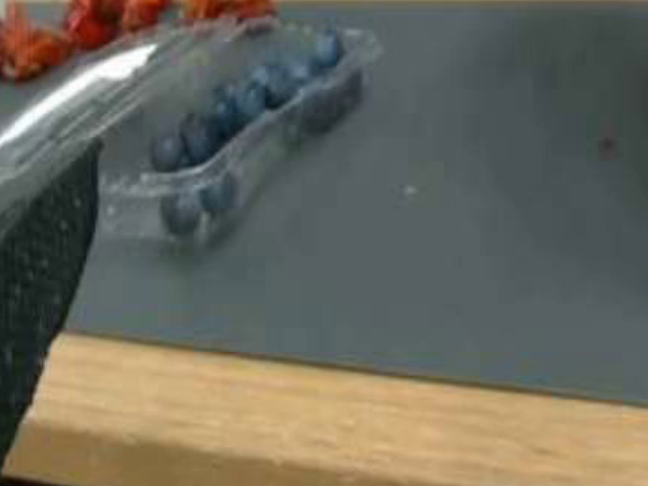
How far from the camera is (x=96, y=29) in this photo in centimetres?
57.5

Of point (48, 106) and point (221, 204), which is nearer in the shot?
point (221, 204)

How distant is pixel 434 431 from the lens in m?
0.249

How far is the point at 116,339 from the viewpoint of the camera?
0.990 ft

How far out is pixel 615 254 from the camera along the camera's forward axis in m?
0.312

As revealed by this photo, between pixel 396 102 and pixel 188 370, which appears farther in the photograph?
pixel 396 102

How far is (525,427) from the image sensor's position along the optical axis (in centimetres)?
24.6

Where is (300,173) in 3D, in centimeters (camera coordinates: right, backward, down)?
(-1.3, -39.4, -2.9)

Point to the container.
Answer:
(210, 133)

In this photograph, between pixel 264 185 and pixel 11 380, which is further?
pixel 264 185

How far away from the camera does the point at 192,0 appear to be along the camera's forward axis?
592mm

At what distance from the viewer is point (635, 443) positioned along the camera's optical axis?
236 mm

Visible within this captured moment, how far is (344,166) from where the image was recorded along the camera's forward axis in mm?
396

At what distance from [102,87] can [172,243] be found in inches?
4.64

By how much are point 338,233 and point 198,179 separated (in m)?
0.068

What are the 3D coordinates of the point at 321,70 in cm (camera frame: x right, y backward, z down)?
(-0.2, -43.8, -7.9)

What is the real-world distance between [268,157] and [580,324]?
0.179 metres

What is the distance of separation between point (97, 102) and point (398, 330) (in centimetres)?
21.5
